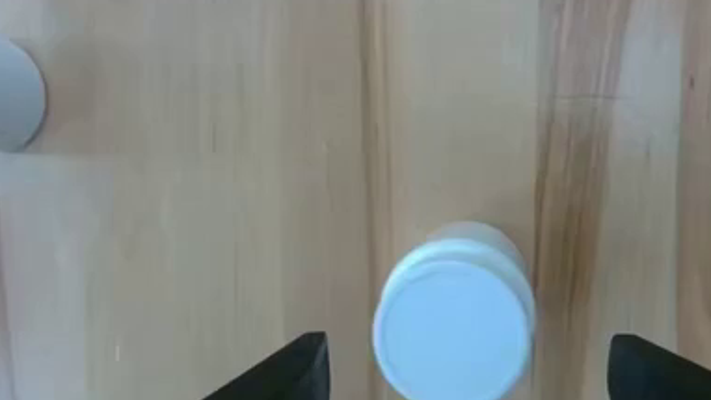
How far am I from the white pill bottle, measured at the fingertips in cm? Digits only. 2.7
